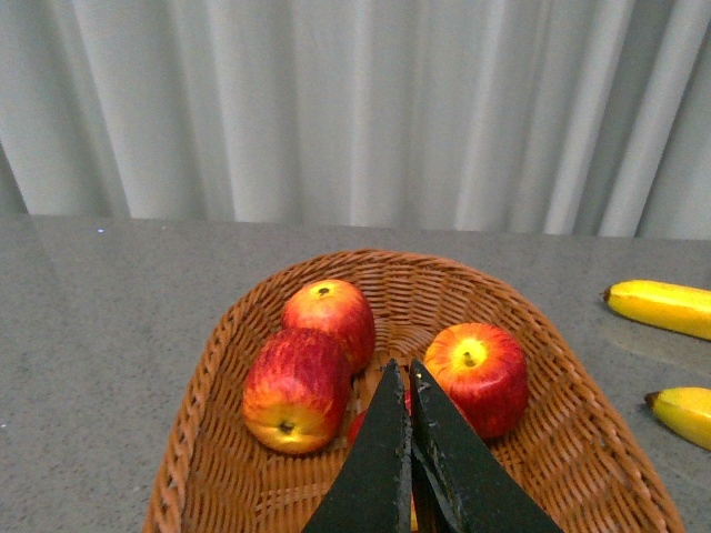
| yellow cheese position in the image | Yellow cheese not visible. |
